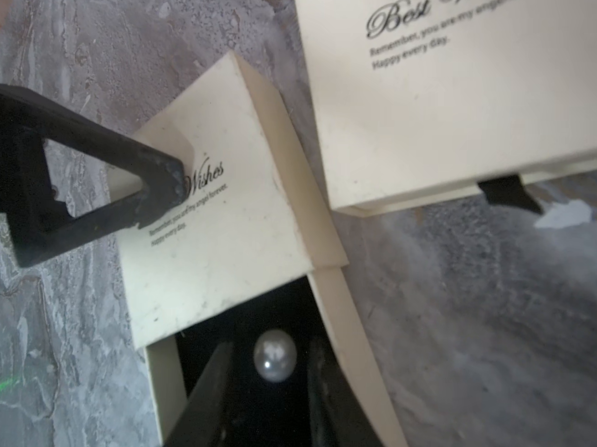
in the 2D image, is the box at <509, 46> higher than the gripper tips yes
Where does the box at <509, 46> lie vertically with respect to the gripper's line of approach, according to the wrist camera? 8.3 cm up
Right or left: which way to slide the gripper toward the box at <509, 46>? right
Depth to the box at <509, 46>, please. roughly 6.9 cm
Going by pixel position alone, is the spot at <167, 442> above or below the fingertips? below
